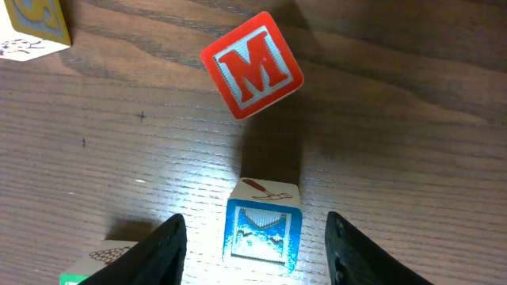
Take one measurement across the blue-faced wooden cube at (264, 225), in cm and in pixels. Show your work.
Physical span ≈ 2.9 cm
Edge pixels: (226, 220), (300, 230)
Apparent span = √((300 − 226)² + (230 − 220)²) = 75 px
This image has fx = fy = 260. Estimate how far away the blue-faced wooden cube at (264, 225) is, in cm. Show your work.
Distance = focal length × physical span / apparent span = 260 × 2.9 / 75 = 10.1 cm
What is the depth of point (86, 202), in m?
0.146
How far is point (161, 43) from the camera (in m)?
0.127
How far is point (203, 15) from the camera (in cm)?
12.2
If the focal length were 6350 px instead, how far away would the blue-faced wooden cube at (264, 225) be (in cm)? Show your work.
Distance = focal length × physical span / apparent span = 6350 × 2.9 / 75 = 245.5 cm
